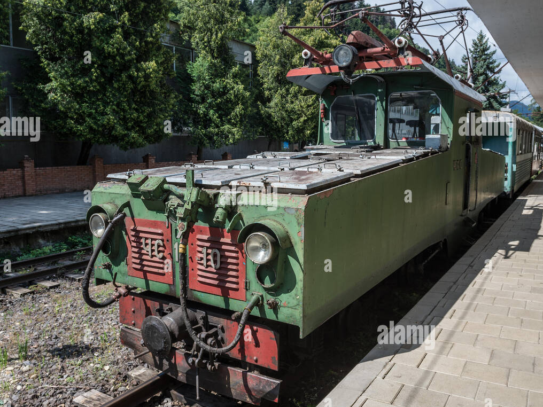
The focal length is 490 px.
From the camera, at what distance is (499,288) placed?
667 centimetres

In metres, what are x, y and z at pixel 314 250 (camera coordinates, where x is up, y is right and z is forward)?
(-0.35, 0.32, 3.70)

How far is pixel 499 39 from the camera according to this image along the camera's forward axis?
36.2ft

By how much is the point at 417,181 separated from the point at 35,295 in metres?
5.79

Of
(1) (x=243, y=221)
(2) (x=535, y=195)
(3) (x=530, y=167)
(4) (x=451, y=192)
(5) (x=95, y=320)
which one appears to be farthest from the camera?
(3) (x=530, y=167)

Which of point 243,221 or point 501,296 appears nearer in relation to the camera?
point 243,221

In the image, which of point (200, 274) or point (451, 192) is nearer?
point (200, 274)

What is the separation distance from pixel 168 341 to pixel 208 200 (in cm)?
122

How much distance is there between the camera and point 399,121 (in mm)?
7132

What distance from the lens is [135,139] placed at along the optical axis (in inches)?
722

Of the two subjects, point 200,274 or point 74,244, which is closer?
point 200,274

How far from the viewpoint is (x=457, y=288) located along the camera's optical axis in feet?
21.5

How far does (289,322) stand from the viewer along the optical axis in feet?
12.0

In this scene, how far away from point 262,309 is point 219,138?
2040 centimetres

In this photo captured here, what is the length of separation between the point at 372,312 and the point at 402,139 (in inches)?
97.4

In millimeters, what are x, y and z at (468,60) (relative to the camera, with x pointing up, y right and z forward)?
(3769, 5188, 13413)

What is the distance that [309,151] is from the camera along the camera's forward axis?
6769 mm

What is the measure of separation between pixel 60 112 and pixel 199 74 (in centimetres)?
803

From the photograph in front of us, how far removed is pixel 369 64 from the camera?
21.2 ft

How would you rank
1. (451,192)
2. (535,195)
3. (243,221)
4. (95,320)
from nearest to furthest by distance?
(243,221), (95,320), (451,192), (535,195)

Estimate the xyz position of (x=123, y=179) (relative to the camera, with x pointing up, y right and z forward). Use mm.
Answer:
(242, -1515, 4986)

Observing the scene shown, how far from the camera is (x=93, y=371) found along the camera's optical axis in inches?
191

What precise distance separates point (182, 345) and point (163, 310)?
0.41 meters
